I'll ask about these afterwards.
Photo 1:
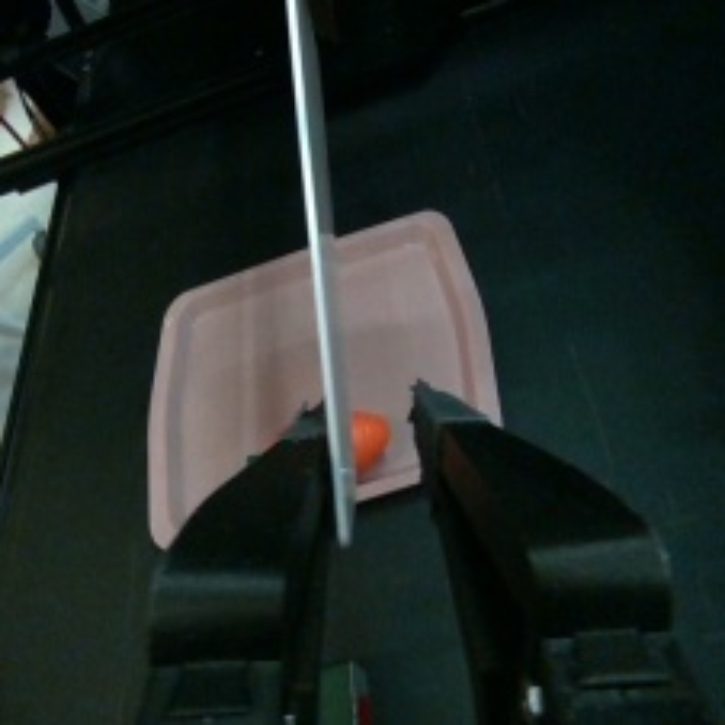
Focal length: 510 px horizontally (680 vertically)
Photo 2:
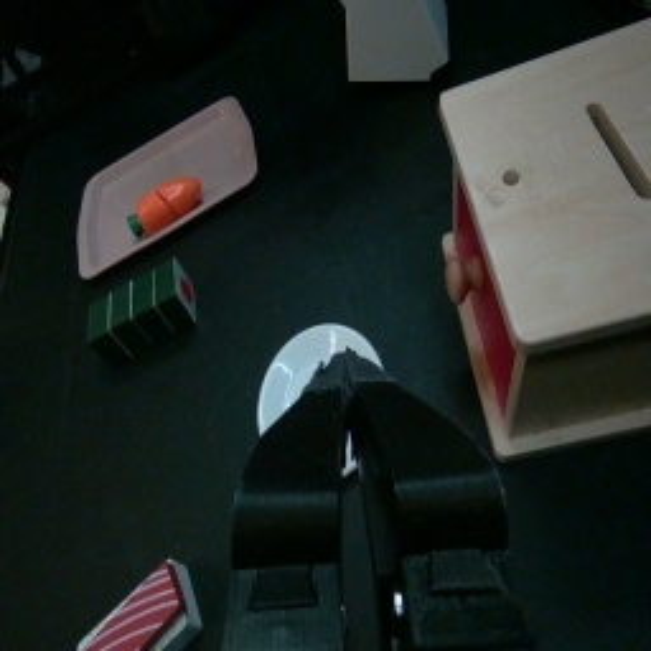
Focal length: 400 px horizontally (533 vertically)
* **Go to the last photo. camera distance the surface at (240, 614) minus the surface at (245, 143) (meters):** -0.40
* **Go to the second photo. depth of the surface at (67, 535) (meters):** 0.32
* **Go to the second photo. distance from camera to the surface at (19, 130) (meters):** 0.65
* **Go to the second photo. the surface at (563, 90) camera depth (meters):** 0.24
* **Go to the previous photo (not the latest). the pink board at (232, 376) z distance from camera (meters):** 0.36
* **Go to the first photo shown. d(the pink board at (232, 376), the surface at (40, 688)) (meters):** 0.18
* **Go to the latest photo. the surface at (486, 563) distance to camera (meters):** 0.07
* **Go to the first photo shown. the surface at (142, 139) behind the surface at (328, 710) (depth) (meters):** 0.28
